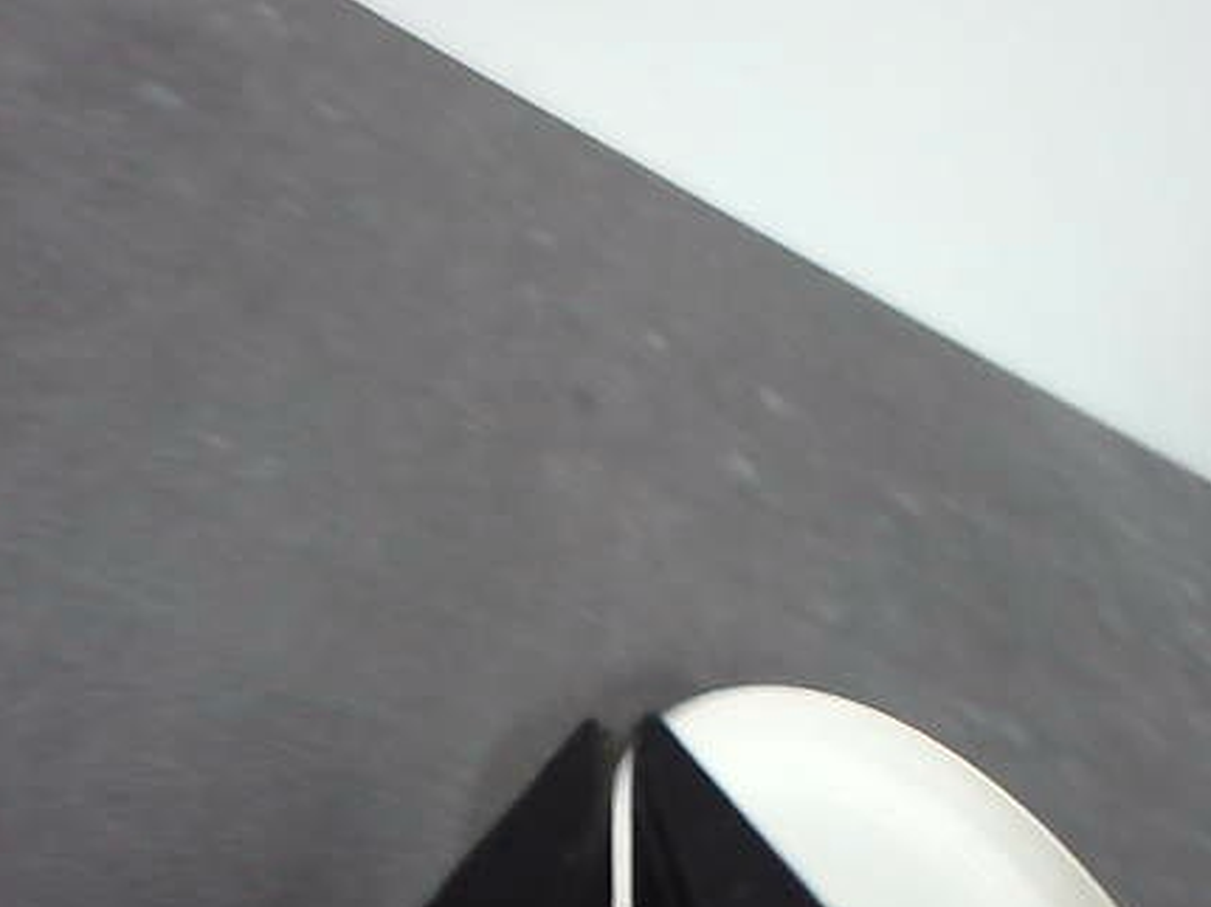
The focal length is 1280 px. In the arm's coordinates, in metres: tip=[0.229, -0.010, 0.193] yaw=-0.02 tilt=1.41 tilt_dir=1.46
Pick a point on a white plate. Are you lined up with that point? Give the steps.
White plate: at (905, 840)
Spot straight below the gripper: below the picture
Gap right in the picture ≈ 0.184 m
Gap up in the picture ≈ 0.193 m
Picture right, in the arm's axes = (cos(yaw), sin(yaw)) = (cos(-0.02), sin(-0.02)) = (1.000, -0.020)
Picture up, in the arm's axes = (-sin(yaw), cos(yaw)) = (0.020, 1.000)
Move = gap right × picture right + gap up × picture up = 0.184 × (1.000, -0.020) + 0.193 × (0.020, 1.000) = (0.188, 0.189) m
Target = tip + move = (0.229, -0.010) + (0.188, 0.189) = (0.417, 0.179) m
Distance to move = √(0.188² + 0.189²) = 0.267 m
Lined up (within 0.02 m)? 0.267 ≥ 0.02, so no
